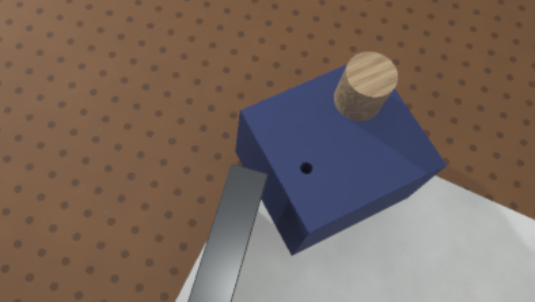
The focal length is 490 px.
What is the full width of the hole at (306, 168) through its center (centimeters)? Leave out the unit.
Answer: 0.8
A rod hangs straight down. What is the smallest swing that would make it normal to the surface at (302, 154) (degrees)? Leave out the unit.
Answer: 0
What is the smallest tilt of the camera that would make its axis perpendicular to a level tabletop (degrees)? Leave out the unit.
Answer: 24
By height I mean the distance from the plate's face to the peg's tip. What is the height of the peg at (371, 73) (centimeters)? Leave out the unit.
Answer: 3.1
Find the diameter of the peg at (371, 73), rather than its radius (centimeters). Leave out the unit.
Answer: 3.2
